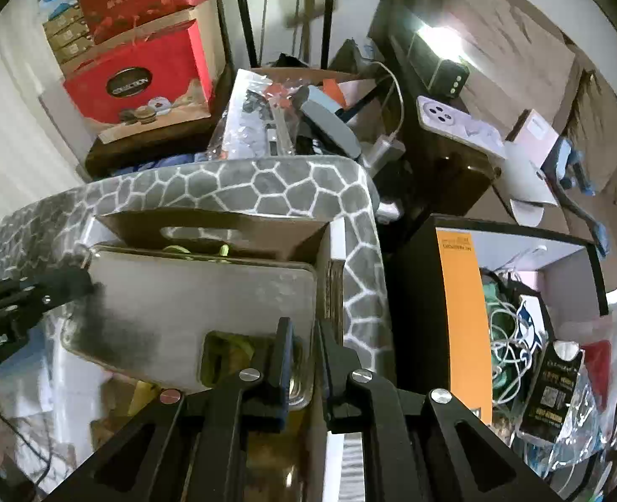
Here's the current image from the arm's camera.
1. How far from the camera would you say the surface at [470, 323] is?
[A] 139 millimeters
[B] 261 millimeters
[A]
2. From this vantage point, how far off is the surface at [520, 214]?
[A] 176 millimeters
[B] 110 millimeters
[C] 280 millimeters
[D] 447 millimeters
[D]
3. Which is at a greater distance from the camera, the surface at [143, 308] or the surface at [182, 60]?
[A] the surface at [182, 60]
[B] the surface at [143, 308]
[A]
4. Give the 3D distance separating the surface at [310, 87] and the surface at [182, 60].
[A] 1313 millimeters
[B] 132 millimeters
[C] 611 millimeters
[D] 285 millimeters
[D]
